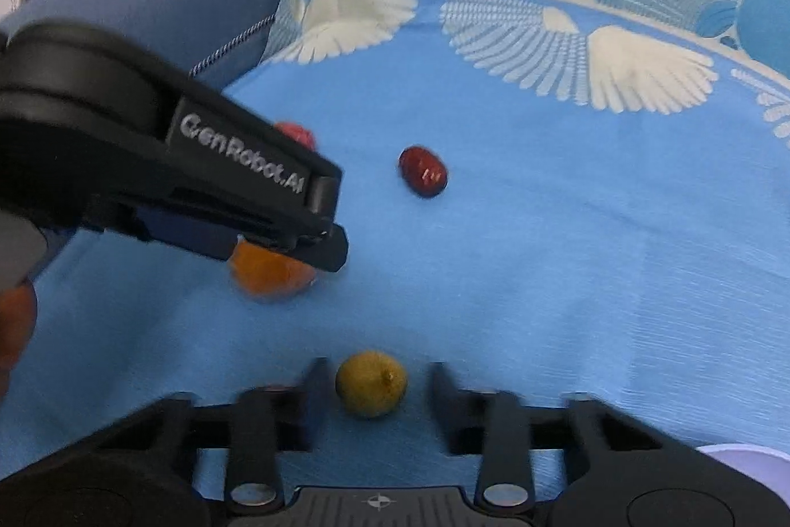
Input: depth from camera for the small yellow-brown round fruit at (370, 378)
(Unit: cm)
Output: roughly 15.7cm
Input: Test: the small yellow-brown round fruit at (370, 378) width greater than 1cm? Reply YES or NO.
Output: YES
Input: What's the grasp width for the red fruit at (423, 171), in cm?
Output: roughly 2.2cm
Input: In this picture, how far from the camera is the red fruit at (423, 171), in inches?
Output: roughly 8.9in
